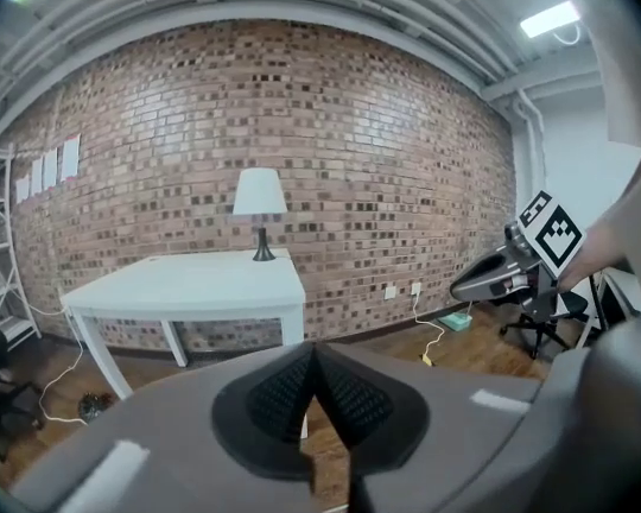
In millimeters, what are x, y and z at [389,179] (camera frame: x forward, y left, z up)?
(1083, -459, 500)

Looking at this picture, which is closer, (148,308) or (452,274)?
(148,308)

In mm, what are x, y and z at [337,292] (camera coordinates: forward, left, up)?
(1147, -112, -236)

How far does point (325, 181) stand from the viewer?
0.97m

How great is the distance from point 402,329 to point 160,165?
2037mm

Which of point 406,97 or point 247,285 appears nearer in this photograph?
point 247,285

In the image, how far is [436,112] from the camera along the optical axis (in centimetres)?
107.9

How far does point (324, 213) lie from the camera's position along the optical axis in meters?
1.01

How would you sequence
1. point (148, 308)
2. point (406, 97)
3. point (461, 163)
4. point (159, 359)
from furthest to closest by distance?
point (461, 163) → point (406, 97) → point (159, 359) → point (148, 308)

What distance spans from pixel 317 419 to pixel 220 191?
1257 millimetres

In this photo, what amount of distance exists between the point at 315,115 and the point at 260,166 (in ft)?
1.45

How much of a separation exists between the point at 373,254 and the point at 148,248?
137.7cm

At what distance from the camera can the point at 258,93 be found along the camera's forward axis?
2.464 ft

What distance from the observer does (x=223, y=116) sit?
2.412 feet

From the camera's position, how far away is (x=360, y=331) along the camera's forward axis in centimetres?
127.6

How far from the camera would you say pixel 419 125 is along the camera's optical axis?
3.482ft

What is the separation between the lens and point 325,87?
0.84 m

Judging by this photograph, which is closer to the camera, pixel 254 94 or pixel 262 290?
pixel 262 290

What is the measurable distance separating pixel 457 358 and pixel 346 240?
116.3 cm

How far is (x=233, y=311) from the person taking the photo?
0.39 meters

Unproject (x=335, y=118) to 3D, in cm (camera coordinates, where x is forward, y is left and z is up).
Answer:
(90.1, -9.7, 82.1)

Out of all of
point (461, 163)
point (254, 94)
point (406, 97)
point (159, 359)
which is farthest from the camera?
point (461, 163)

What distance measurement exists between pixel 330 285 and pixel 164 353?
1.26 meters
